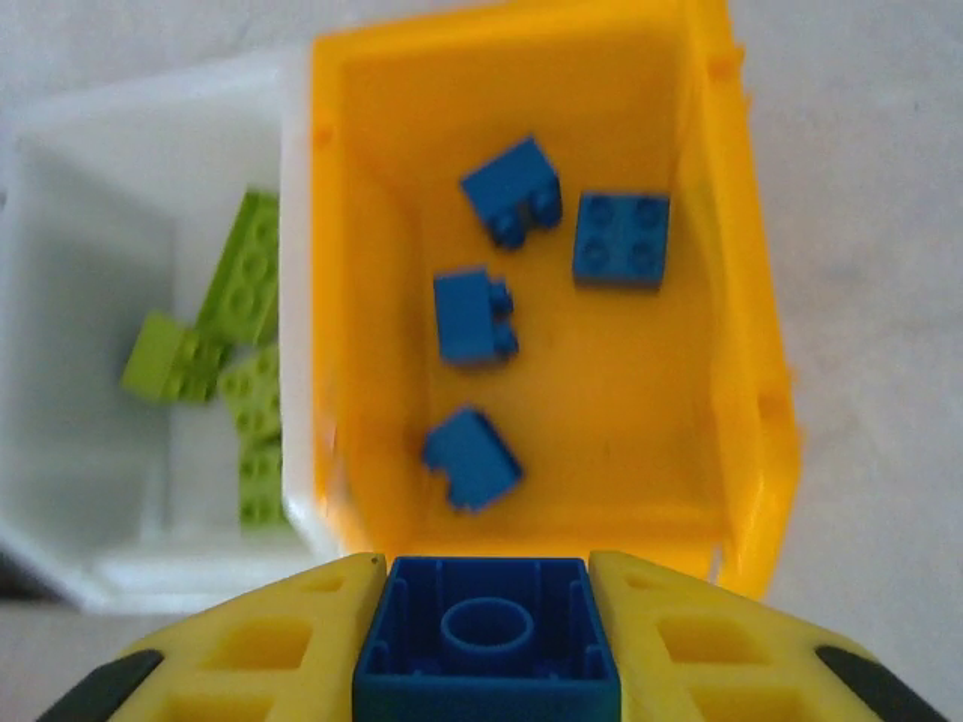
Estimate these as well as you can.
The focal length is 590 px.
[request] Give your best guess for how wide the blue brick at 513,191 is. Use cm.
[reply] 3.0 cm
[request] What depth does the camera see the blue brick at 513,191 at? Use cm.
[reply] 20.6 cm.
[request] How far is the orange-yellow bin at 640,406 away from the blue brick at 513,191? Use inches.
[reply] About 3.5 in apart.
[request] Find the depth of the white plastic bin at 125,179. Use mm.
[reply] It's about 236 mm away.
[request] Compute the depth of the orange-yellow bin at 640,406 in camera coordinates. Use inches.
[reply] 8.5 in from the camera.
